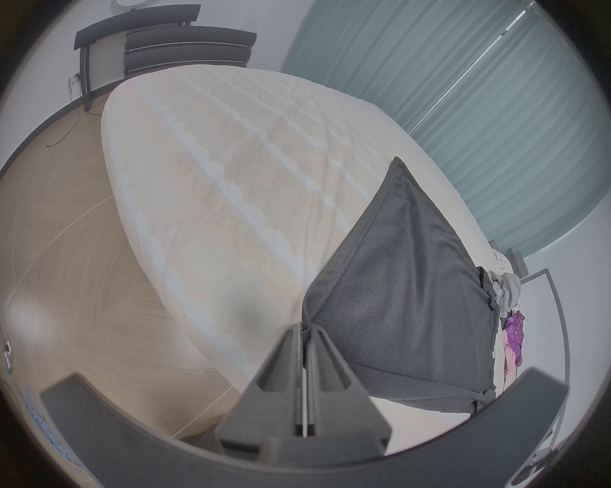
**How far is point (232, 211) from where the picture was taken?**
Roughly 121 millimeters.

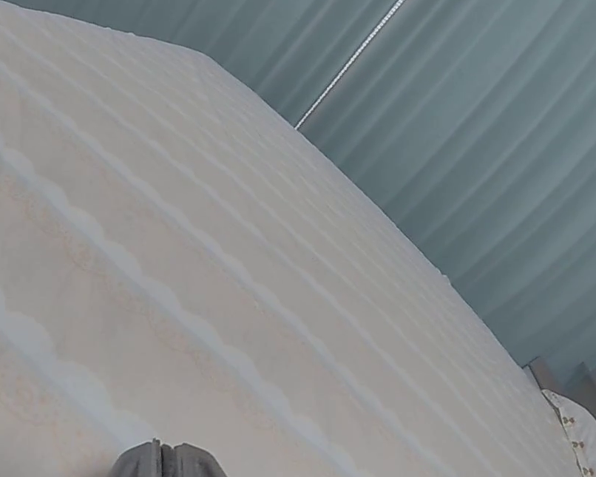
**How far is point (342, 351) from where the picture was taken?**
Roughly 307 millimeters.

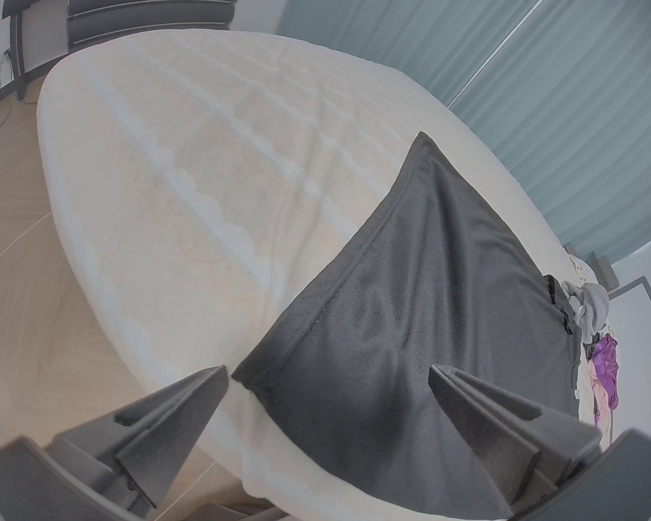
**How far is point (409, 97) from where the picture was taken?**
Roughly 568 millimeters.

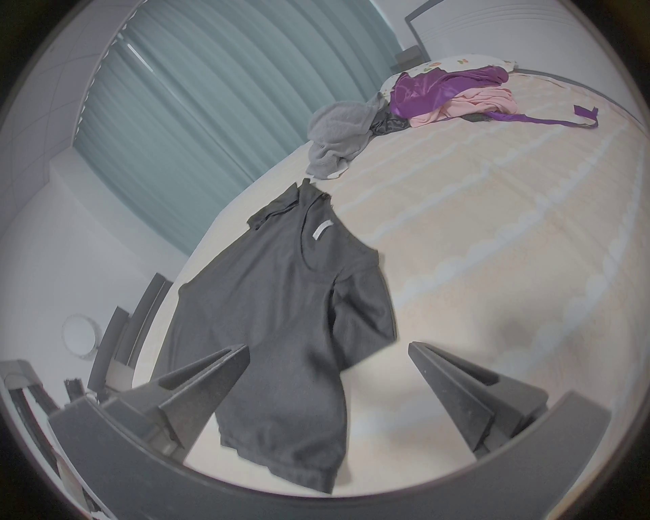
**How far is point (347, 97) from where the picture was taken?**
Roughly 1058 millimeters.

